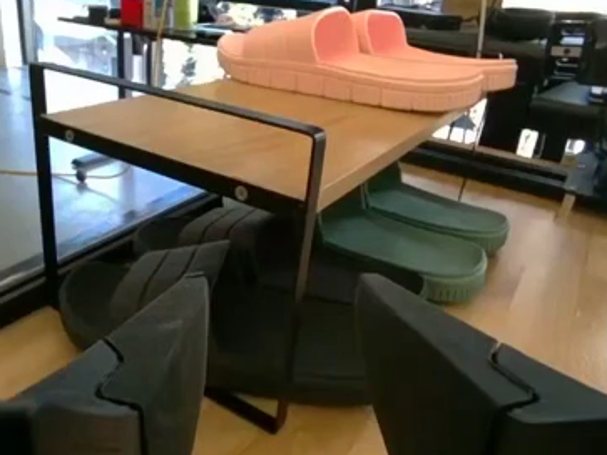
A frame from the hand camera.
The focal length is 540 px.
Question: The point at (191, 412) is how far from the camera in m? No need to be exact. Just the number.
Answer: 0.09

Question: The point at (500, 218) is how far from the camera in m? No need to be exact. Just the number.
Answer: 0.56

Question: The point at (281, 337) is how far from the camera in m? No need to be exact. Just the number.
Answer: 0.33

Question: The point at (348, 276) is how far from the camera in m? No need to be exact. Just the number.
Answer: 0.42

Question: The point at (201, 211) is how far from the camera in m? No need to be exact. Just the number.
Answer: 0.48

